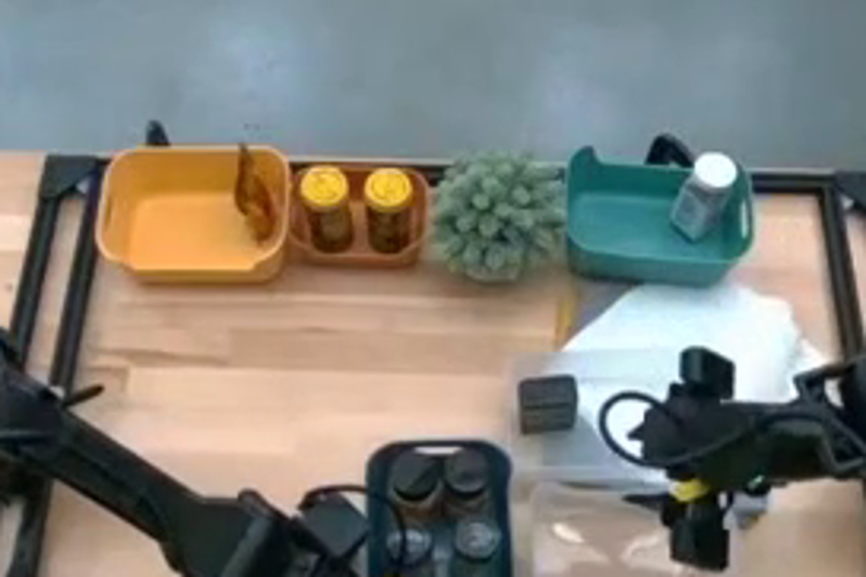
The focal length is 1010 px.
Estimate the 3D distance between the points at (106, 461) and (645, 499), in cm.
44.3
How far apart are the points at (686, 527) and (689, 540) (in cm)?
1.0
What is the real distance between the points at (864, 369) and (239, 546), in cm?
45.4
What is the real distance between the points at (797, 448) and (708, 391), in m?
0.153
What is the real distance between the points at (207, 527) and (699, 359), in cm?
41.9
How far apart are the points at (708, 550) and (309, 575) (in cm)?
31.2
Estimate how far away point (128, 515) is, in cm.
68.2
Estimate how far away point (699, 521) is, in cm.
79.5
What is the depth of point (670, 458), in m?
0.769
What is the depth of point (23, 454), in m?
0.653
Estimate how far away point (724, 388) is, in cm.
84.9
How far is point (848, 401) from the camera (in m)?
0.714
